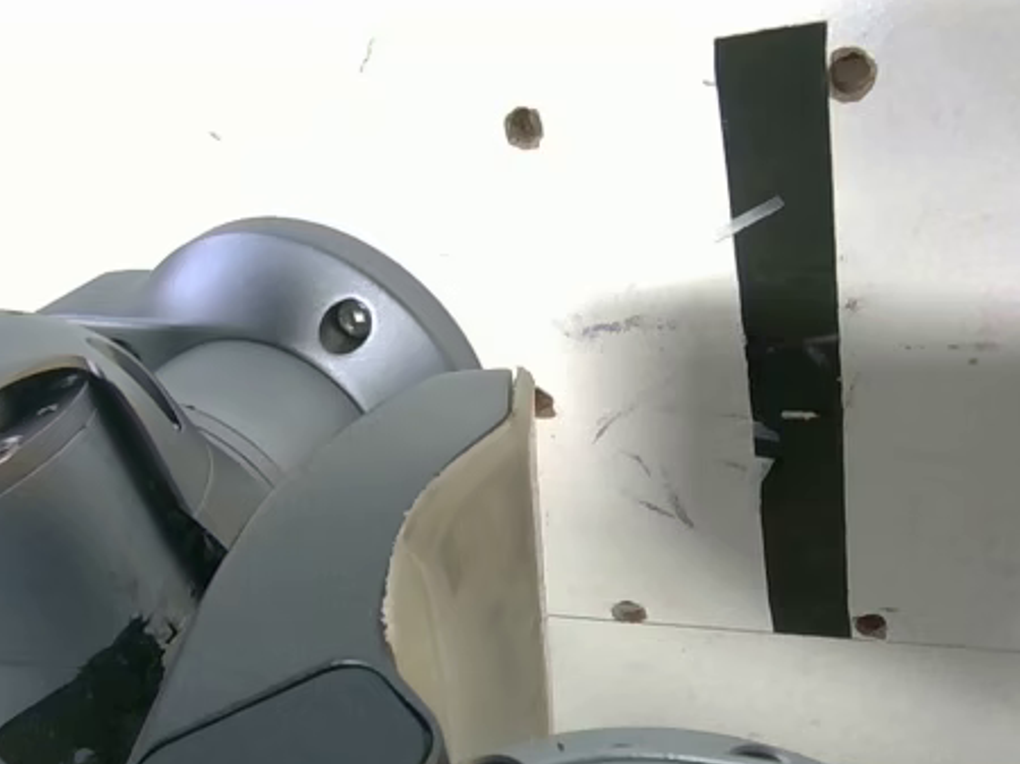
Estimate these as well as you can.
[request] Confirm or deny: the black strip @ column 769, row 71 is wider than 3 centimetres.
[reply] Nope
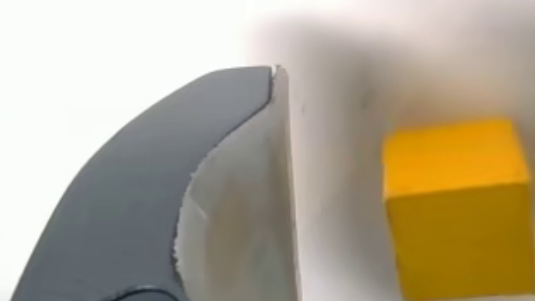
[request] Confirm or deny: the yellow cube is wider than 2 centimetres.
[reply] Yep
